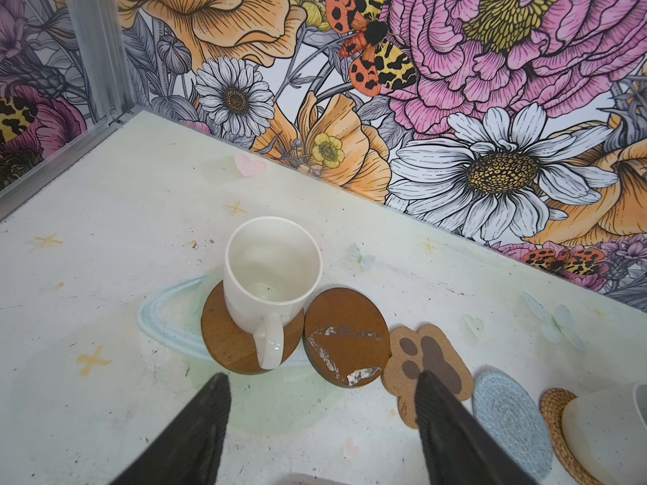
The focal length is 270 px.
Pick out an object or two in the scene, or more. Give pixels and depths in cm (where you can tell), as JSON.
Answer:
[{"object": "speckled cup", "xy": [635, 437], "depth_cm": 28.2}, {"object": "plain white cup", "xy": [271, 272]}, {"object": "tan woven coaster", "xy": [555, 424], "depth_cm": 35.7}]

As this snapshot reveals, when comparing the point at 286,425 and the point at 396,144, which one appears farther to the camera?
the point at 396,144

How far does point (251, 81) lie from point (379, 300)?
362 millimetres

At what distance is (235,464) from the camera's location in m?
0.238

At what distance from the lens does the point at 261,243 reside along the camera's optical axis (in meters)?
0.264

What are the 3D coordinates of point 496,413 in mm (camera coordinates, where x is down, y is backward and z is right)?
(194, -338, 211)

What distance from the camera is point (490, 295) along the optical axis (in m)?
0.463

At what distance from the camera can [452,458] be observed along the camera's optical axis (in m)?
0.078

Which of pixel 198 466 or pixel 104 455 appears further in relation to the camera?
pixel 104 455

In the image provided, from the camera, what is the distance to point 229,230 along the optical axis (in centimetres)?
36.6

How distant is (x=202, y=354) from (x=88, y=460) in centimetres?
9.9

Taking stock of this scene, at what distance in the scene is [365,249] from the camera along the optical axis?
1.405 feet

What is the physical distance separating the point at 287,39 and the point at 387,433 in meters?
0.468

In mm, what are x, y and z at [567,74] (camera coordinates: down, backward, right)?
(-200, -340, 312)

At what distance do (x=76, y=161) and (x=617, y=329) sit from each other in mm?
933

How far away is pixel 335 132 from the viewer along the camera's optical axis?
0.448 metres

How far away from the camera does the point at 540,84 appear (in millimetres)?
352

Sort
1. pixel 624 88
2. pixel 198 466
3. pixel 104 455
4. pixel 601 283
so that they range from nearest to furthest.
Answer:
pixel 198 466, pixel 104 455, pixel 624 88, pixel 601 283
